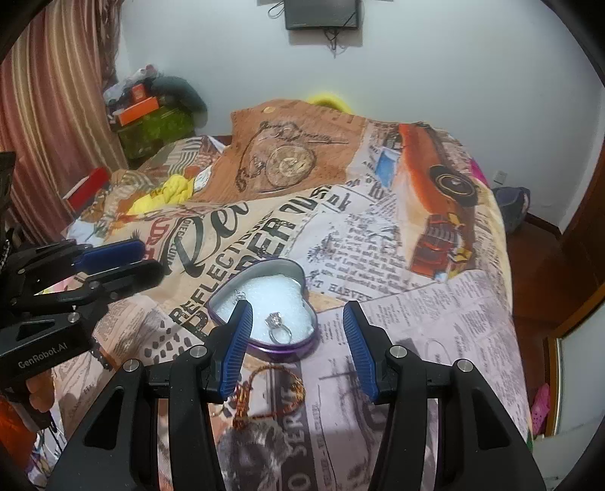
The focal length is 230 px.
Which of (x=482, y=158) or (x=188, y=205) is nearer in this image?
(x=188, y=205)

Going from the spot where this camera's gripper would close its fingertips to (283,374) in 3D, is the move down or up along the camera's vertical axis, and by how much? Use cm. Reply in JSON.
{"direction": "down", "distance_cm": 7.2}

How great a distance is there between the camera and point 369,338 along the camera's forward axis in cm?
8.5

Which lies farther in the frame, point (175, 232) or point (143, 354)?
point (175, 232)

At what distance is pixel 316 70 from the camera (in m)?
1.044

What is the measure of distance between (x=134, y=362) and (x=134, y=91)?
1.637 meters

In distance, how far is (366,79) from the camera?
39.40 inches

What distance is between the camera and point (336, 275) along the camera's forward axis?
0.857 feet

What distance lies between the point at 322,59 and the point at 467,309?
137.3 cm

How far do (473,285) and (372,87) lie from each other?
1.261 m

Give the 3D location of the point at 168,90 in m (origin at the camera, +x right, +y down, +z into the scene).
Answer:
(-0.828, -1.043, 1.101)

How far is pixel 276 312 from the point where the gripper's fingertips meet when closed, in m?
0.081

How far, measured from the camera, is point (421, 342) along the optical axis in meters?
0.190

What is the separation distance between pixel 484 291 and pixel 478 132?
1344 mm

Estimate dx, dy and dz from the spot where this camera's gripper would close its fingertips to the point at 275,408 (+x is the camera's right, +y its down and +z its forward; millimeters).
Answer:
(-16, 91, 28)

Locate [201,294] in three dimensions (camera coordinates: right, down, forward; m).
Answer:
(-0.110, 0.052, 0.259)

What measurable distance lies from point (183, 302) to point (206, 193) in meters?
0.427

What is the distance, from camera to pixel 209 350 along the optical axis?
7.6cm

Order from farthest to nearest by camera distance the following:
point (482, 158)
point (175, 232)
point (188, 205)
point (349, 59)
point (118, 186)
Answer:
point (482, 158), point (349, 59), point (118, 186), point (188, 205), point (175, 232)

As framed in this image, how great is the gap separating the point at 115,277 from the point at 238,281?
13.2 centimetres

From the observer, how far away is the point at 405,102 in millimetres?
1020

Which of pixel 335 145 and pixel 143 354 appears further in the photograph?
pixel 335 145

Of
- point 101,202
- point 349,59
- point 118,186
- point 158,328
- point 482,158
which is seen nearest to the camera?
point 158,328

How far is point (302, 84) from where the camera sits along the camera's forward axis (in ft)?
3.730

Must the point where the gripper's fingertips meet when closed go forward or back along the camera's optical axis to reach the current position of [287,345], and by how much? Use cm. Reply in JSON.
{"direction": "forward", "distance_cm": 4.5}

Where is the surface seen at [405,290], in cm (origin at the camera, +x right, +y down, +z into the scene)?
(12.5, 4.6, 23.8)

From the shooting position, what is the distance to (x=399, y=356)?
0.071 metres
